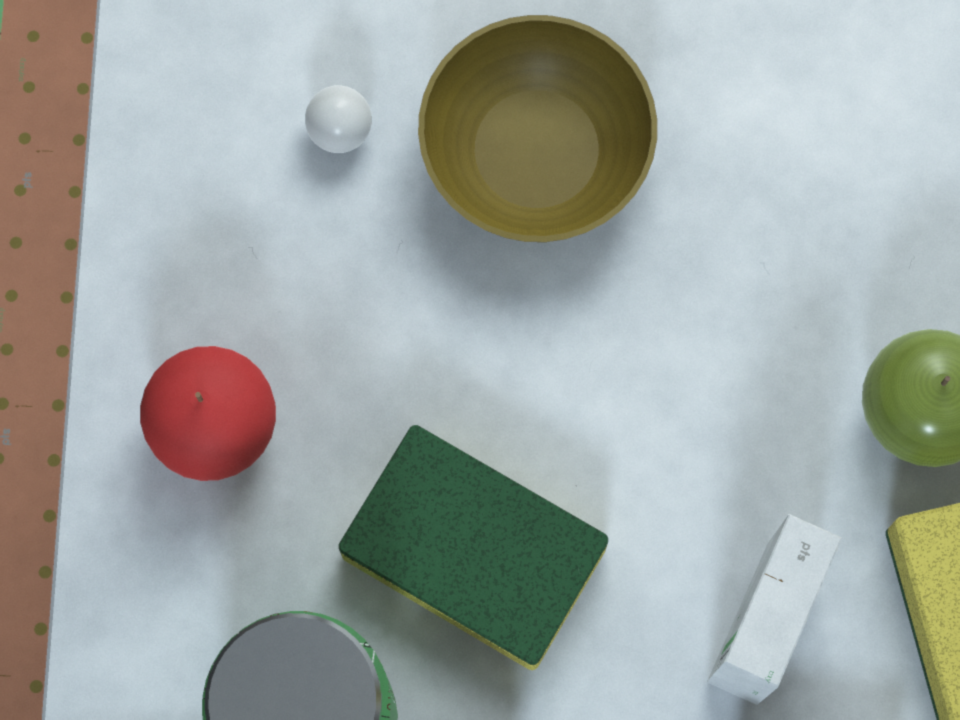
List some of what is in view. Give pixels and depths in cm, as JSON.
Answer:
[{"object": "sponge", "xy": [473, 547], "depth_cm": 109.7}, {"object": "bowl", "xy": [537, 128], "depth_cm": 117.3}]

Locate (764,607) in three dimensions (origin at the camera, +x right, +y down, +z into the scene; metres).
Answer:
(0.127, 0.110, 1.033)

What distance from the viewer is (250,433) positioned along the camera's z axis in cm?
109.1

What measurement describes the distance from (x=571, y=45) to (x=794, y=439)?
22.6 cm

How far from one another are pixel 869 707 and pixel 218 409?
1.118 ft

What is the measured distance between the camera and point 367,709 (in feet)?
3.28

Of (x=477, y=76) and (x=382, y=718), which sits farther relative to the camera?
(x=477, y=76)

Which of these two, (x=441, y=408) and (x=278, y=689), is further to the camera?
(x=441, y=408)

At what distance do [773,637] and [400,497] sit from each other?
19.3cm

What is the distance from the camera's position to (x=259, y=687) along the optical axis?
100.4 centimetres

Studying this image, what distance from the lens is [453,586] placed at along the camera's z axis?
109.3cm

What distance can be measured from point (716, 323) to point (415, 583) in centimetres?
20.2

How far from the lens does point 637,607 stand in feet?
3.67

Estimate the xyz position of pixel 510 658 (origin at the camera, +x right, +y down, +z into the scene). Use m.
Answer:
(0.015, 0.143, 1.110)

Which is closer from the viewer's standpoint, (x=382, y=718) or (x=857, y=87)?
(x=382, y=718)

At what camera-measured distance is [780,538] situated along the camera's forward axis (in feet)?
3.41

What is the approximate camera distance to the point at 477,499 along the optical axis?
110.3 cm

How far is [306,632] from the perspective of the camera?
1.01m
